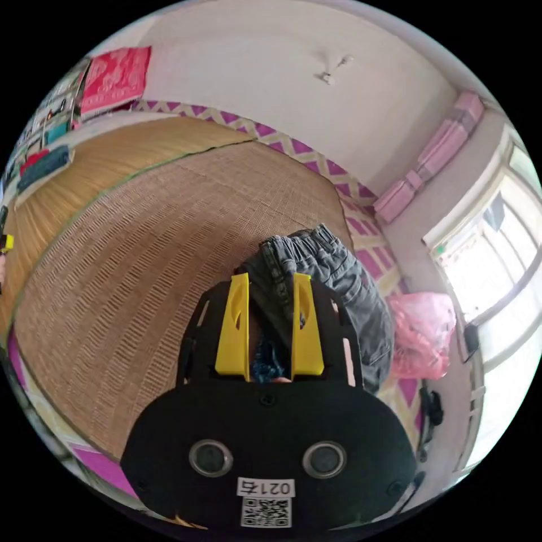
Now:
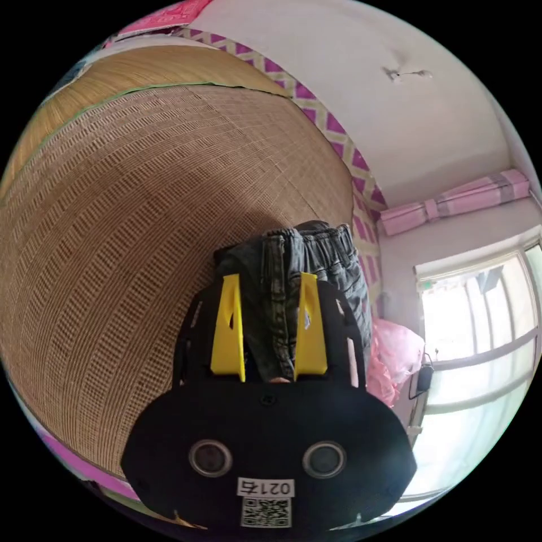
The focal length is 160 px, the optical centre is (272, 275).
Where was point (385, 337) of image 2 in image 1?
[410, 308]
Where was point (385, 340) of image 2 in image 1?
[410, 311]
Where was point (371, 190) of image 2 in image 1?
[357, 189]
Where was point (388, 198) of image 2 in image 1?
[374, 189]
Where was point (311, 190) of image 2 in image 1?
[299, 211]
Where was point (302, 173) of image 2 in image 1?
[286, 200]
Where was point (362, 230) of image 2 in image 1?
[360, 227]
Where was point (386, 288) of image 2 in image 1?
[404, 270]
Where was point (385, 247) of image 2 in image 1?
[390, 233]
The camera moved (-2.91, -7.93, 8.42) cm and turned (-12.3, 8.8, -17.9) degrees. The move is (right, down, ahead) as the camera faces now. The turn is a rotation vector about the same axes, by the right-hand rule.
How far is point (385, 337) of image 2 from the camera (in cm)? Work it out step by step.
Match in image 1: (410, 308)
Lens distortion: too large to triangulate
Depth ≈ 57.2 cm
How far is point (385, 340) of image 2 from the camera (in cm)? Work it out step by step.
Match in image 1: (410, 311)
Lens distortion: too large to triangulate
Depth ≈ 56.0 cm
